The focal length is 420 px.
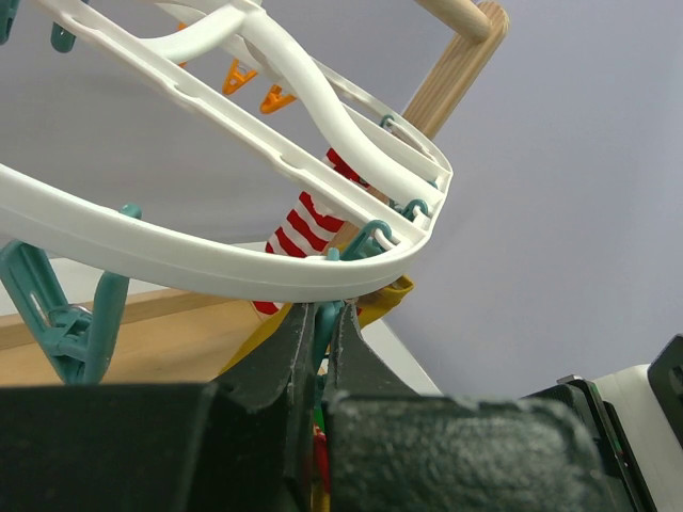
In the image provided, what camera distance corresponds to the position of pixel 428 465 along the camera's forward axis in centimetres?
3.0

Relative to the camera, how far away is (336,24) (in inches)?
25.91

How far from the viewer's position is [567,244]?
2.495 ft

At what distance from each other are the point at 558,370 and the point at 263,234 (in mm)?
670

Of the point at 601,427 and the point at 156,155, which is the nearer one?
the point at 601,427

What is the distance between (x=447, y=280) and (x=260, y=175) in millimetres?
453

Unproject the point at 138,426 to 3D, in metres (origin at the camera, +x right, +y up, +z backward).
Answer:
(-0.015, -0.013, -0.032)

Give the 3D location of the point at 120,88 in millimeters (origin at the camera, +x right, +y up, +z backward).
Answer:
(-284, 224, -539)

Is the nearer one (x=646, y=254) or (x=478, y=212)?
(x=646, y=254)

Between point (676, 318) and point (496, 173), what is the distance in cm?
38.8

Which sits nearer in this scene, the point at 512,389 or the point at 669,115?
the point at 669,115

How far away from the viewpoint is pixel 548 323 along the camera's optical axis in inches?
31.35

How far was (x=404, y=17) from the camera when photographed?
73.9 centimetres

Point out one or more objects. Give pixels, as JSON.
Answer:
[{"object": "white hanger", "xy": [213, 261]}]

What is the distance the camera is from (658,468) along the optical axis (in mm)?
159

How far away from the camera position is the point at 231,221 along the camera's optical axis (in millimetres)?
859

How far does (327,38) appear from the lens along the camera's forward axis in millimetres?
670

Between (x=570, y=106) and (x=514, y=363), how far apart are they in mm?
496
